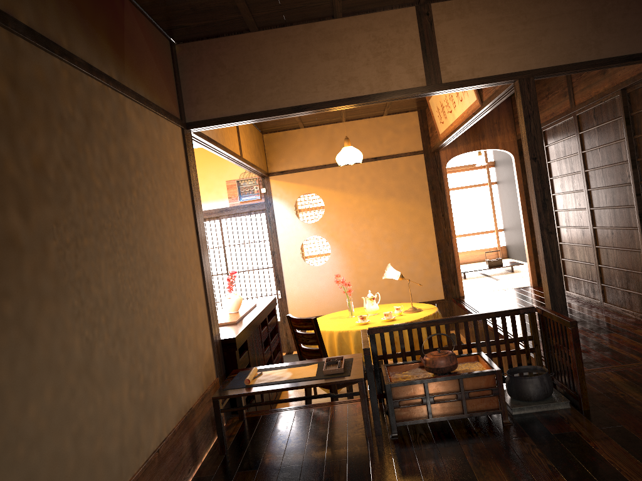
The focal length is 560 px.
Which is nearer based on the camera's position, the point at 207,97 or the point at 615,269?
the point at 207,97

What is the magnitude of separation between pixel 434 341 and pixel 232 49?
10.3 feet

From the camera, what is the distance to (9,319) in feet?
5.32

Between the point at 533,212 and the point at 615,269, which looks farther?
the point at 615,269

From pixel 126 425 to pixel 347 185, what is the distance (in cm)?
565

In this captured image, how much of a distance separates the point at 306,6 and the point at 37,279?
2.46 metres

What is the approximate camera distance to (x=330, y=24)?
3755 mm

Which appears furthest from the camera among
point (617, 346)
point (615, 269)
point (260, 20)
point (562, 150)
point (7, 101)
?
point (562, 150)

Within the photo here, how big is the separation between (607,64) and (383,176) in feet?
13.5

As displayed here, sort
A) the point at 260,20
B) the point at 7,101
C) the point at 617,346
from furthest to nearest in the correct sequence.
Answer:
the point at 617,346, the point at 260,20, the point at 7,101

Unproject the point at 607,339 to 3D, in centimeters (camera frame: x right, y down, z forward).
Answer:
(228, 92, 443)

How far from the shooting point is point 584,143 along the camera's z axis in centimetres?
553

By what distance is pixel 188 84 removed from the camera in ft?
12.5

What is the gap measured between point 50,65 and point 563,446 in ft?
9.22

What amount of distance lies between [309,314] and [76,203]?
5.75 meters

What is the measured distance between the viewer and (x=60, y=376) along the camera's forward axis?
1.85 metres

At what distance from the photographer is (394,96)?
3.73m

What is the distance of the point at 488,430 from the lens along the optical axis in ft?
9.82

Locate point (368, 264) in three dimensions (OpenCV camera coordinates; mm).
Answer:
(658, 551, 7620)

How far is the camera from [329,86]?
375 cm

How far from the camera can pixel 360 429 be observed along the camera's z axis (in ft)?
10.7

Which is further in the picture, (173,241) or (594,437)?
(173,241)

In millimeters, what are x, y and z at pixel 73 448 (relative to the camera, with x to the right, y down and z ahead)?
(-830, 751, 1864)
